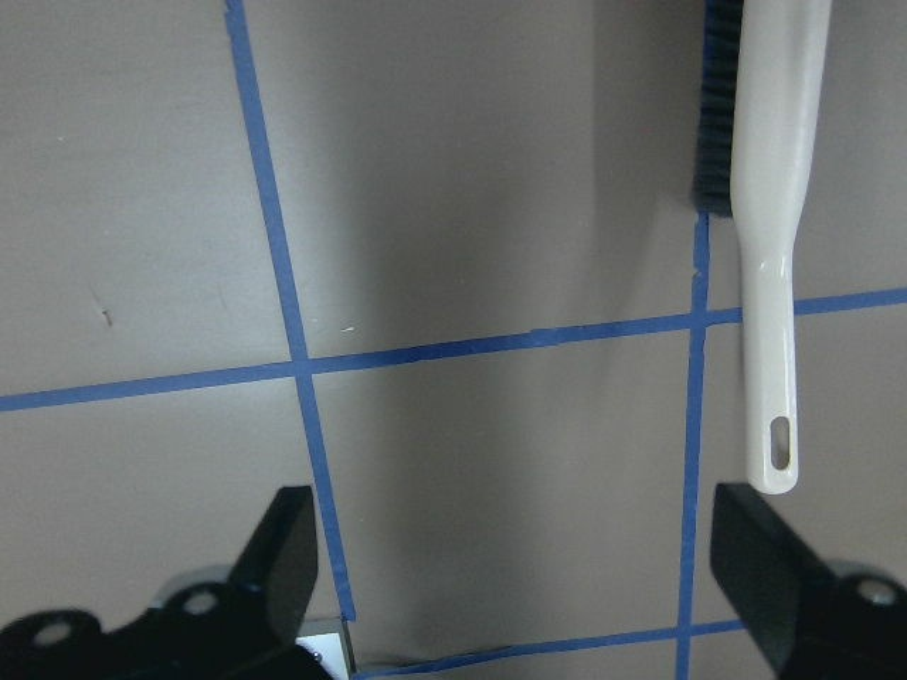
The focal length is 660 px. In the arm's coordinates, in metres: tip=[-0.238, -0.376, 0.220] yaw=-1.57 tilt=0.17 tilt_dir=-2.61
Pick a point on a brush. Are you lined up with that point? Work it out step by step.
Brush: pixel (763, 55)
Spot straight below the gripper: (457, 266)
Error right in the image ≈ 0.138 m
Error up in the image ≈ 0.105 m
Image right, in the arm's axes = (cos(yaw), sin(yaw)) = (cos(-1.57), sin(-1.57)) = (0.001, -1.000)
Image up, in the arm's axes = (-sin(yaw), cos(yaw)) = (1.000, 0.001)
Move = error right · image right + error up · image up = 0.138 · (0.001, -1.000) + 0.105 · (1.000, 0.001) = (0.105, -0.138) m
Target = tip + move = (-0.238, -0.376) + (0.105, -0.138) = (-0.133, -0.514) m
Distance to move = √(0.105² + (-0.138)²) = 0.173 m
Lined up (within 0.02 m)? 0.173 ≥ 0.02, so no
